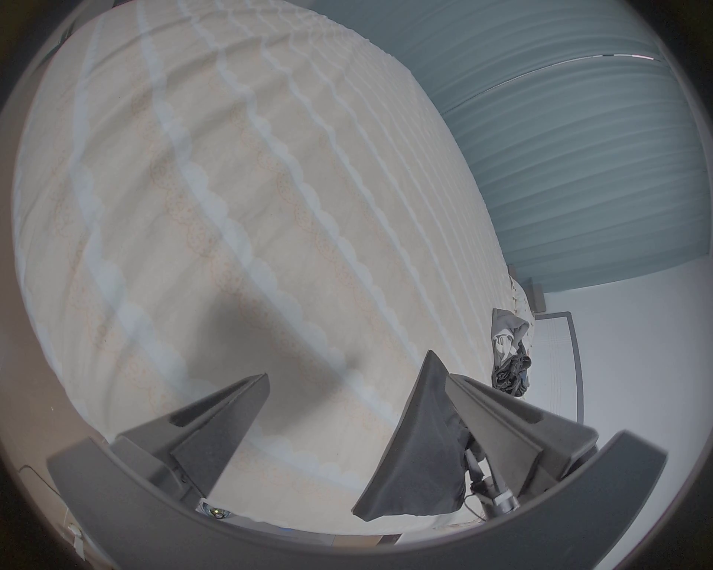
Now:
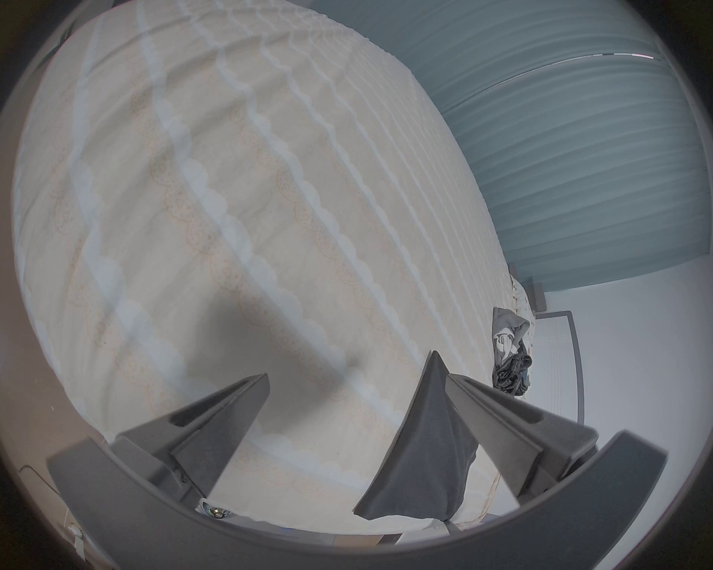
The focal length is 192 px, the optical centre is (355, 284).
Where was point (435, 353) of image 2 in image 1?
[430, 352]
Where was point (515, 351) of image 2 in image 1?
[514, 352]
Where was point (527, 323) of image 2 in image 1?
[526, 324]
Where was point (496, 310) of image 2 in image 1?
[495, 311]
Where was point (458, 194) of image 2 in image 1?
[458, 195]
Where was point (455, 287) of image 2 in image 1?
[455, 288]
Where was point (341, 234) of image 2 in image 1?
[340, 236]
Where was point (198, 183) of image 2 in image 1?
[198, 186]
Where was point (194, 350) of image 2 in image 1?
[195, 352]
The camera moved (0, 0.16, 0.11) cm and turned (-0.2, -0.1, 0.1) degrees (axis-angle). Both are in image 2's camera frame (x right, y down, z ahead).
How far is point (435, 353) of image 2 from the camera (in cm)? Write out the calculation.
In image 1: (430, 352)
Lens distortion: small
Corrected for the turn = (430, 352) rotated by (0.2, 0.1, -0.1) degrees = (430, 351)
Shift in x = 430 - 435 = -5 px, too small to triangulate
Depth ≈ 24.2 cm
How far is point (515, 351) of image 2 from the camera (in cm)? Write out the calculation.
In image 1: (514, 352)
Lens distortion: too large to triangulate
Depth ≈ 48.9 cm
